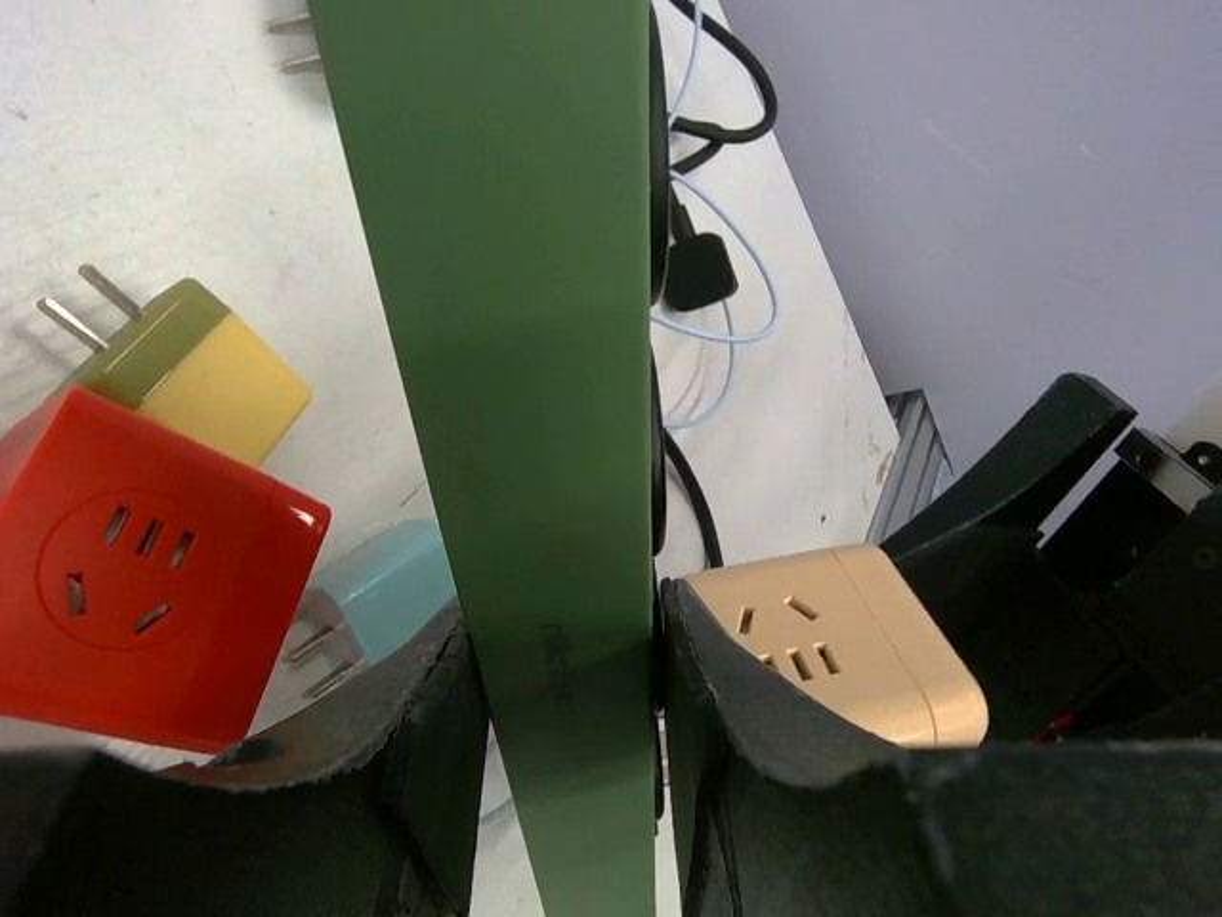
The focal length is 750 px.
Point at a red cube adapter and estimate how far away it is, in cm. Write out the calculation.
Location: (159, 558)
Edge pixels: (71, 726), (182, 435)
Span in pixels = sqrt((182 - 71)^2 + (726 - 435)^2) = 311 px
True span: about 5.8 cm
Depth = focal length * true span / span in pixels = 750 * 5.8 / 311 = 14.0 cm
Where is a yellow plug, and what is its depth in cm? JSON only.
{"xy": [184, 363], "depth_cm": 18.6}
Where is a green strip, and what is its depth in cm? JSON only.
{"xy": [493, 119], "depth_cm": 6.7}
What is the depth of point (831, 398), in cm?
53.5
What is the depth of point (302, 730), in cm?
7.7
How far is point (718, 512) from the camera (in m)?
0.408
